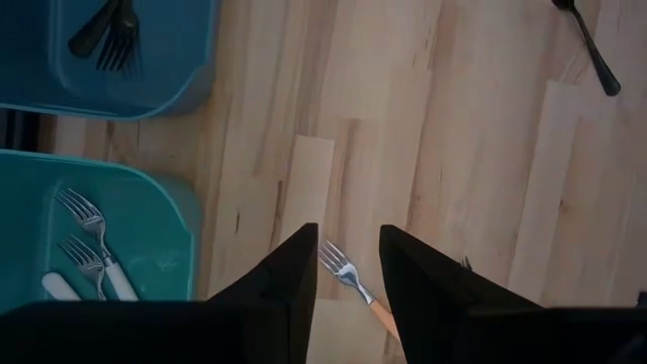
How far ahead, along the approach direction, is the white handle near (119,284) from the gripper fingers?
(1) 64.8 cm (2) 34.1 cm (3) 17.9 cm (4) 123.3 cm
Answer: 3
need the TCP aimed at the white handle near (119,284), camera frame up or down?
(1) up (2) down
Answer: 2
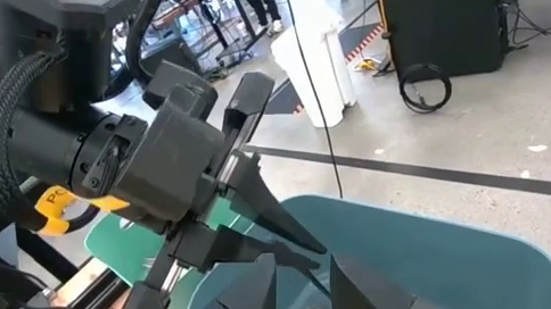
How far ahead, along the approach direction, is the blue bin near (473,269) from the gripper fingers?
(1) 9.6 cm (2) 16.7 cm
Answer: 2
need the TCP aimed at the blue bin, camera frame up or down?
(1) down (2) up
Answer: 1
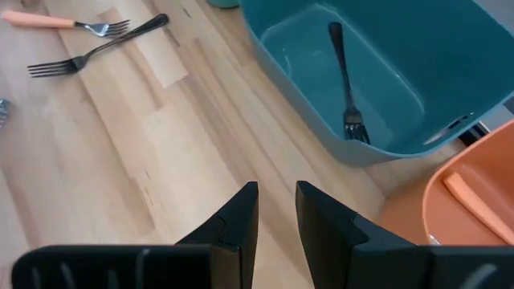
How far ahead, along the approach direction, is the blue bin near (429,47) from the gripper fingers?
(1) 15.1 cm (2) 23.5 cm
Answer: 2
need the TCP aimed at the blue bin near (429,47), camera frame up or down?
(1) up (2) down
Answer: 1
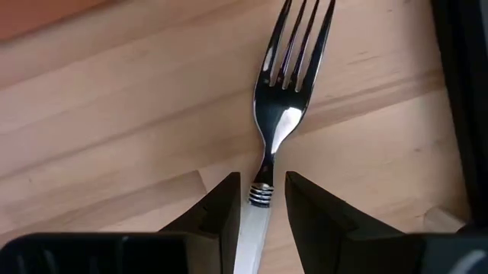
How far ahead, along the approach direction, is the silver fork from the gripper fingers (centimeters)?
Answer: 1.1 cm
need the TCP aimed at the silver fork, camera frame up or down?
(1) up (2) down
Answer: 1
